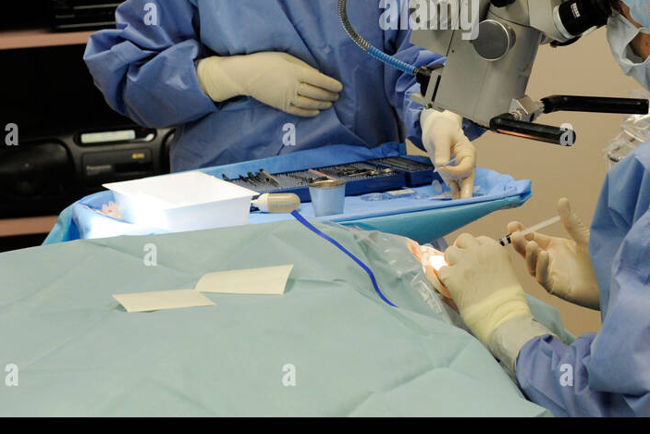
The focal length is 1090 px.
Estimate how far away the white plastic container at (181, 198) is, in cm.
156.9
